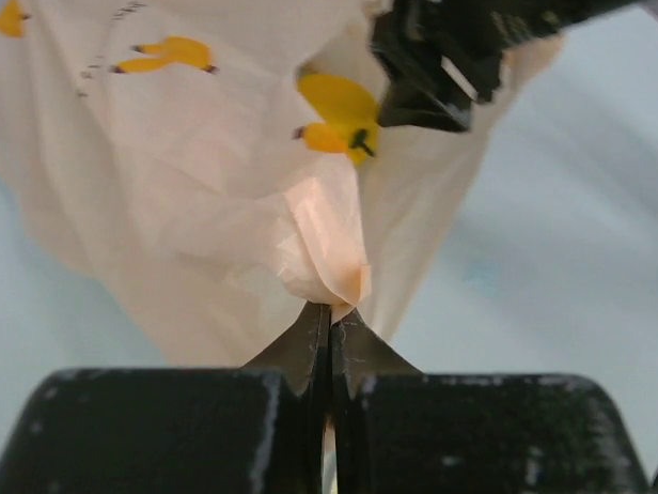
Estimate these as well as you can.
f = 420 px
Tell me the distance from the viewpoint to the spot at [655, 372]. 15.7 inches
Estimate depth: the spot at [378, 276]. 14.8 inches
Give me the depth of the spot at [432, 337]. 14.8 inches
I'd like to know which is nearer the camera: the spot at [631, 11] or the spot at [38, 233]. the spot at [38, 233]
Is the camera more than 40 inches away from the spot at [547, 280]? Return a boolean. false
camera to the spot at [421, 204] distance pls 15.4 inches
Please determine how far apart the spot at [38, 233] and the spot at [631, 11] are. 28.7 inches
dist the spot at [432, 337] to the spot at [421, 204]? 4.8 inches
